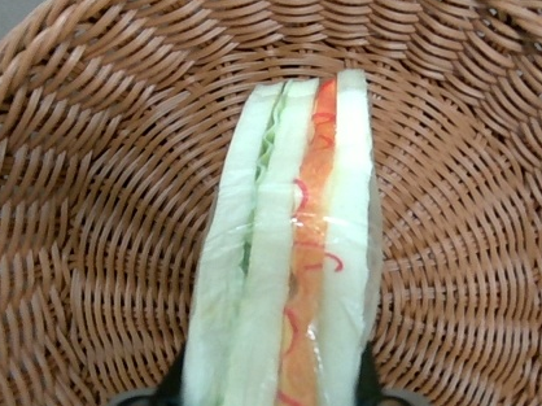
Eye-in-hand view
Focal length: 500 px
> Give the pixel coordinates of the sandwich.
<294, 261>
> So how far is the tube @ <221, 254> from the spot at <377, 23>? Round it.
I'd need a view that shows the tube, and this one doesn't.
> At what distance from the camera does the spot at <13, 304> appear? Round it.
Approximately 22 centimeters
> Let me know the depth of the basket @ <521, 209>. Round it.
Approximately 21 centimeters
